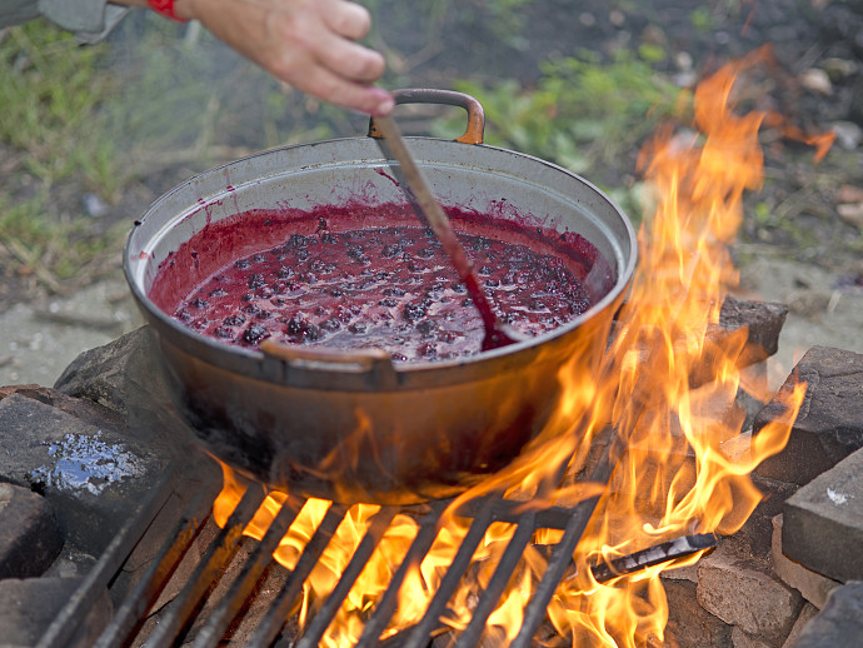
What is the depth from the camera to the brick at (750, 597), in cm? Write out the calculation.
Edges: (698, 565), (797, 616)
Real size across the view ≈ 28.0 cm
Size in the image = √((797 - 698)² + (616 - 565)²) = 111 px
Focal length ≈ 880 px
Depth = focal length · real size / size in the image = 880 · 28.0 / 111 = 222.0 cm
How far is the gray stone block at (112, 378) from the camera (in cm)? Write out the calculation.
Edges: (54, 384), (165, 384)
Real size across the view ≈ 32.0 cm
Size in the image = 165 - 54 = 111 px
Depth = focal length · real size / size in the image = 880 · 32.0 / 111 = 253.7 cm
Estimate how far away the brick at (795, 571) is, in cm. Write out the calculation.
Edges: (771, 520), (831, 592)
Real size across the view ≈ 22.4 cm
Size in the image = √((831 - 771)² + (592 - 520)²) = 94 px
Depth = focal length · real size / size in the image = 880 · 22.4 / 94 = 209.7 cm
